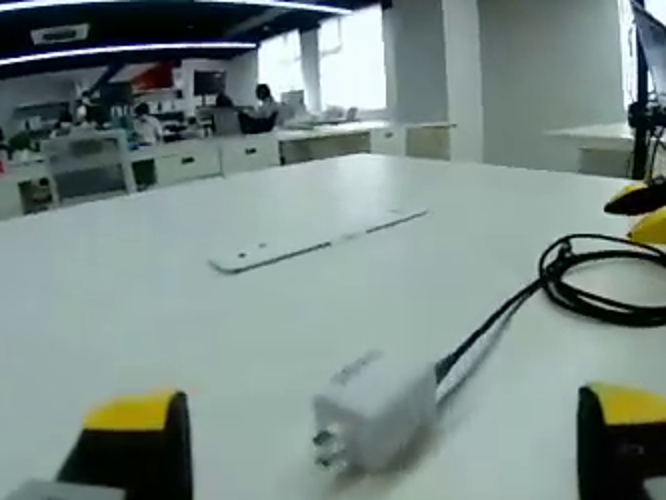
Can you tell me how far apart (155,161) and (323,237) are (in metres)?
1.986

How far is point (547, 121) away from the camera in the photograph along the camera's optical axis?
452.6 centimetres

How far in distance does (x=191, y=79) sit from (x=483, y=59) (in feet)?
12.923

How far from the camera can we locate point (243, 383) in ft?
0.774

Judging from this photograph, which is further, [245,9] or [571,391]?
[245,9]

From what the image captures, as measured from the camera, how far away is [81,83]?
600.5 cm

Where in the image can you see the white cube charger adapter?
(375, 413)

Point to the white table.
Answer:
(31, 343)

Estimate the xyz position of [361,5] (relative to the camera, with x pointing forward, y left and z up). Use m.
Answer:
(5.397, -0.343, 3.550)

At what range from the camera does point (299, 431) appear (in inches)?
7.71

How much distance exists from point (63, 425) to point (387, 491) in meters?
0.177

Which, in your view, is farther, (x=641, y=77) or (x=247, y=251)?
(x=641, y=77)

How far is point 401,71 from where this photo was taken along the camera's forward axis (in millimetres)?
4587

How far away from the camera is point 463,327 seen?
10.89 inches

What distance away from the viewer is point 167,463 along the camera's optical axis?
78mm

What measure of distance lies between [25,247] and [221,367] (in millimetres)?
477

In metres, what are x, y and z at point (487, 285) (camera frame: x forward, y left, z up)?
(0.335, -0.127, -0.031)

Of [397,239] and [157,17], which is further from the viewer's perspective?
[157,17]

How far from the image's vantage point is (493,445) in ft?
0.559
